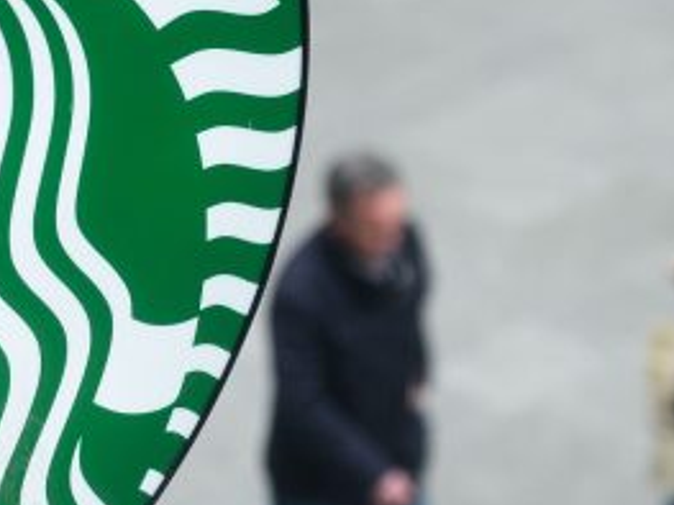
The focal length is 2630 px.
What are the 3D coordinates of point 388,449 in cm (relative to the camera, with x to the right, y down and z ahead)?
(14, 53, 708)

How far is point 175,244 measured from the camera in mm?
2754

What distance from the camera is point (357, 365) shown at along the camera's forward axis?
6.89m

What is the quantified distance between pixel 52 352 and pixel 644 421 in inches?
245

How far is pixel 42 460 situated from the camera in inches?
108

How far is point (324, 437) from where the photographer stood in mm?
6904

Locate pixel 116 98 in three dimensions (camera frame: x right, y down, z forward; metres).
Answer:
(-0.22, -0.15, 2.61)

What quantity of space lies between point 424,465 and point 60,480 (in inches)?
176

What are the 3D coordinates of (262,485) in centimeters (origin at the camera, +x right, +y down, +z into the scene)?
(-24, 75, 844)

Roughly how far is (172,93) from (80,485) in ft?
1.45

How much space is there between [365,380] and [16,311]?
432cm

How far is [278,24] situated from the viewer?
273cm

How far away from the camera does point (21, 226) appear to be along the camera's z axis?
8.54 feet

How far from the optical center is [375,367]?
6.90 meters

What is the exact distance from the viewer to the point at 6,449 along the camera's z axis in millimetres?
2699

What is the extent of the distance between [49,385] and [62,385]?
0.02 meters

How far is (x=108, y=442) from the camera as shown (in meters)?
2.80
